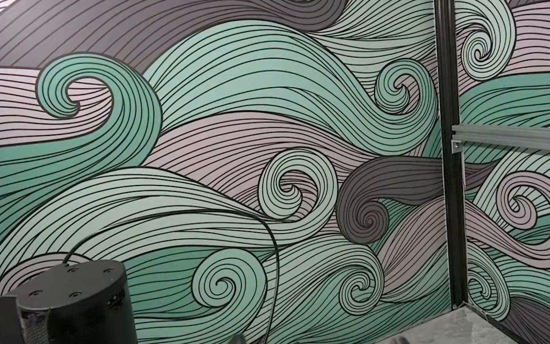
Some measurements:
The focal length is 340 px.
Would you say the spot at <152, 117> lies more than 750 millimeters from where the camera is? Yes or no?
No.
Of the spot at <450, 93> and the spot at <92, 278>, is the latter farther from the camera? Yes or no?
No.
Camera-to-spot at <172, 149> range? (Unit: mm) Leave out the unit.
605
Please report the distance between the lens and the spot at <213, 261>. (Unit: mm) Leave out the unit.
645
Find the distance between the spot at <523, 246> and the camera. (Unit: mm) Leave out the unit.
600
Please report the distance between the lens and the spot at <213, 249>. (Unit: mm) Leave out the unit.
643
Distance between the spot at <92, 278> and the spot at <450, 93> please
(Unit: mm) Leave out the unit.
713
